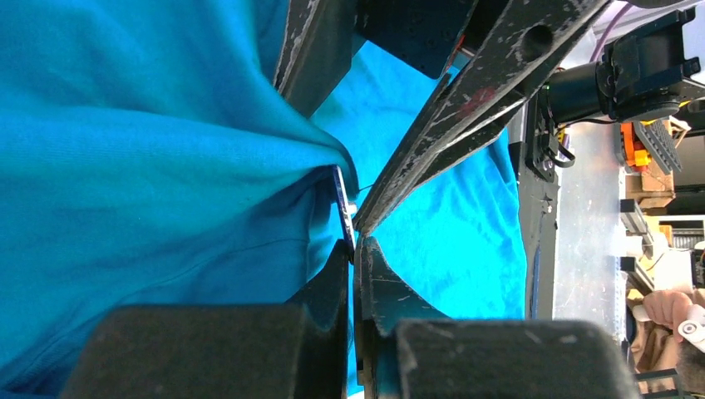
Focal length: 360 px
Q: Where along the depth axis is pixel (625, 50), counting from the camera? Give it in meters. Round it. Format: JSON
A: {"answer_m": 0.36}
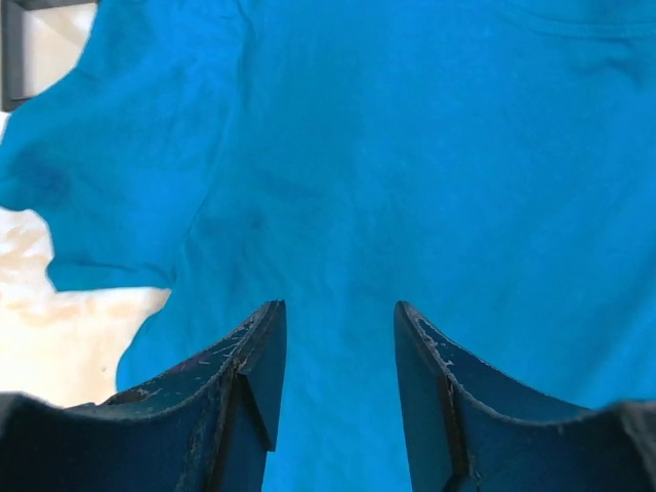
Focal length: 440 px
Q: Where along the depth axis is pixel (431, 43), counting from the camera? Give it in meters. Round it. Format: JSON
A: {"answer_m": 0.22}
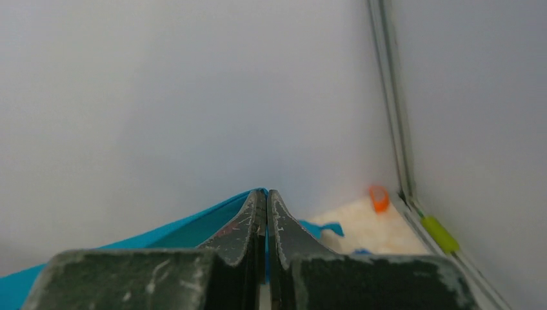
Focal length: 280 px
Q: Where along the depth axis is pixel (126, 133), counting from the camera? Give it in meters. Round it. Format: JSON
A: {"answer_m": 0.57}
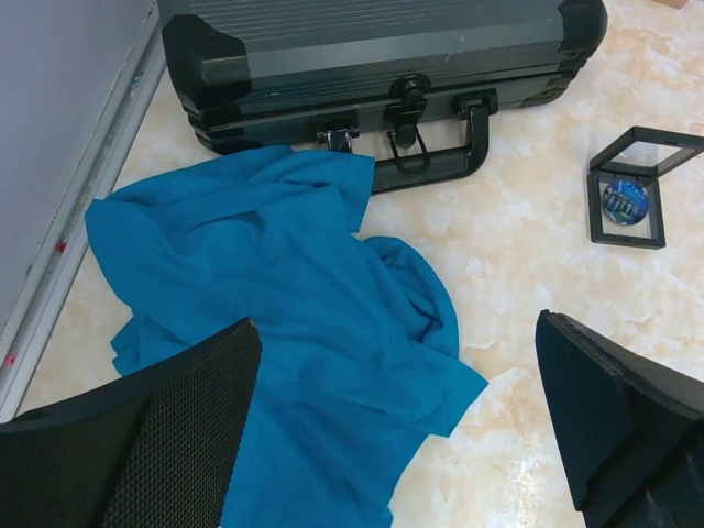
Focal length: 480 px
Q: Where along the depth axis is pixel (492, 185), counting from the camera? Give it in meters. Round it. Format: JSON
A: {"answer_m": 0.42}
